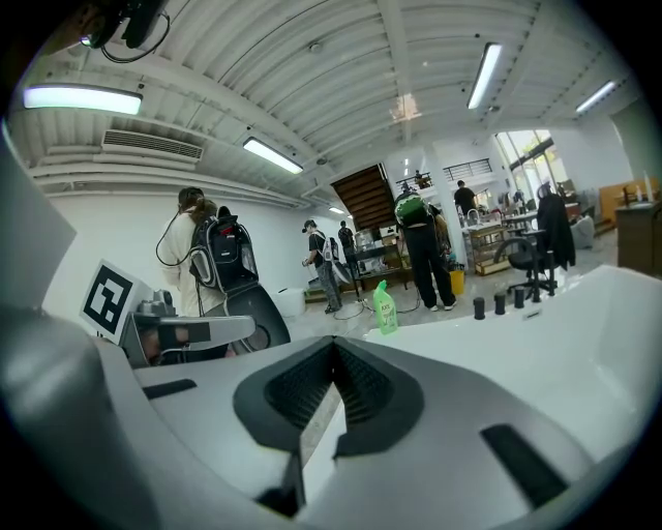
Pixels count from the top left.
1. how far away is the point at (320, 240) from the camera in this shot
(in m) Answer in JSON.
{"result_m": 2.51}
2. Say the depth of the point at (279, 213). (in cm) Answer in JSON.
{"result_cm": 368}
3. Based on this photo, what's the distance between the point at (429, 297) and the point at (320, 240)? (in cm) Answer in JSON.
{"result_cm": 177}
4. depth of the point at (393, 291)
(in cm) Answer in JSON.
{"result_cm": 266}
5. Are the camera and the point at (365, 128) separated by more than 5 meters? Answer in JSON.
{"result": false}
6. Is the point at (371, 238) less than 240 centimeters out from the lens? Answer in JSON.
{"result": false}
